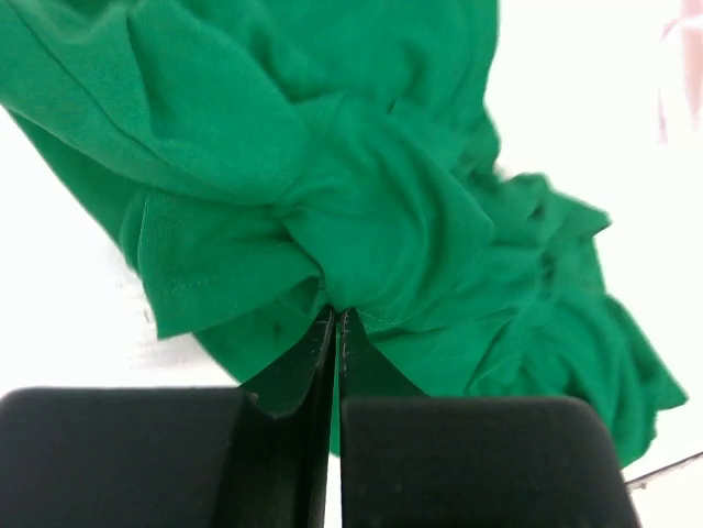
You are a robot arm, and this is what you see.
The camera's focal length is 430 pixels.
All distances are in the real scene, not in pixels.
Distance, the spot at pixel [339, 160] to the spot at pixel [667, 172]? Answer: Approximately 8.7 inches
Tell me the distance from the viewpoint to the spot at pixel [421, 37]. Answer: Approximately 7.7 inches
Which is nearer in depth, the spot at pixel [588, 355] or the spot at pixel [163, 226]? Answer: The spot at pixel [163, 226]
Please determine whether the spot at pixel [80, 40] is closer to the camera than the spot at pixel [417, 76]. Answer: Yes
Is the spot at pixel [339, 160] farther from the camera than the spot at pixel [667, 172], or is it the other way around? Answer: The spot at pixel [667, 172]
The spot at pixel [80, 40] from the spot at pixel [588, 355], distance? Answer: Approximately 10.6 inches
